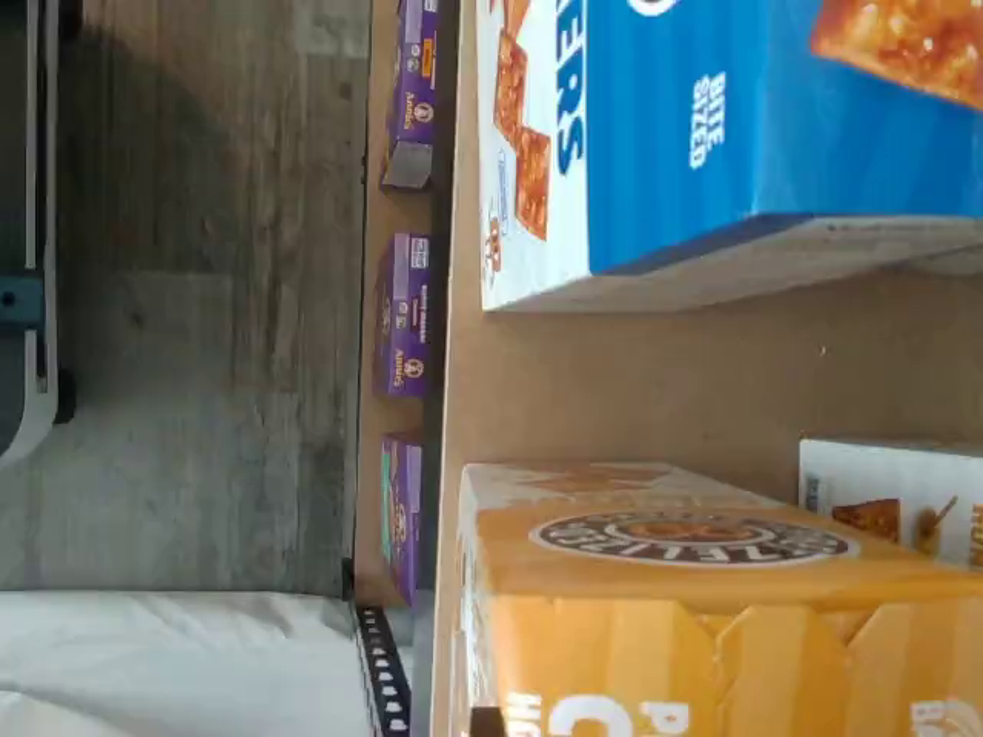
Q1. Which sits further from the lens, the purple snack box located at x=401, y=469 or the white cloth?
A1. The white cloth.

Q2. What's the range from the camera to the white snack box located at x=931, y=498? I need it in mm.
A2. 279 mm.

